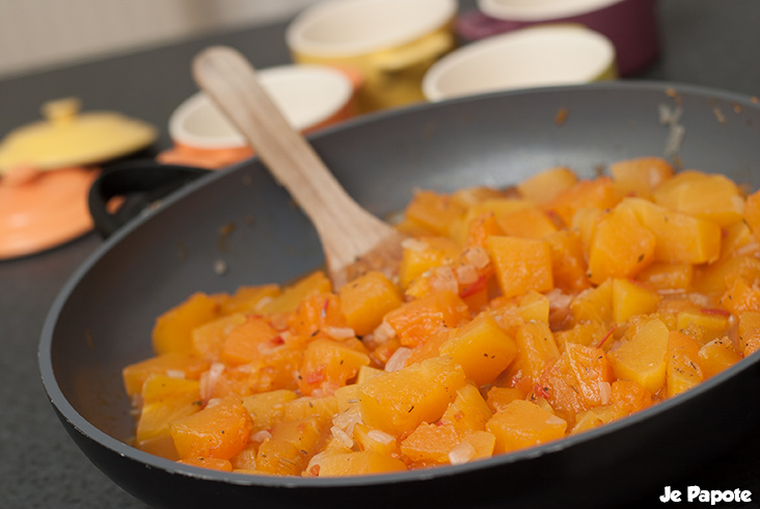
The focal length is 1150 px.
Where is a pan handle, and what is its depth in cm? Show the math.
Location: (134, 190)
Edge pixels: (89, 211), (207, 169)
Size in the image = √((207 - 89)² + (211 - 169)²) = 125 px
True size ≈ 8.1 cm
Depth = focal length × true size / size in the image = 1150 × 8.1 / 125 = 74.5 cm
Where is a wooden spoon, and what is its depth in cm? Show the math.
Location: (299, 169)
Edge pixels: (204, 51), (390, 275)
Size in the image = √((390 - 204)² + (275 - 51)²) = 291 px
True size ≈ 18.3 cm
Depth = focal length × true size / size in the image = 1150 × 18.3 / 291 = 72.3 cm
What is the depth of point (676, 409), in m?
0.467
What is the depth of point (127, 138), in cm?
92.3
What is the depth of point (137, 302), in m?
0.691
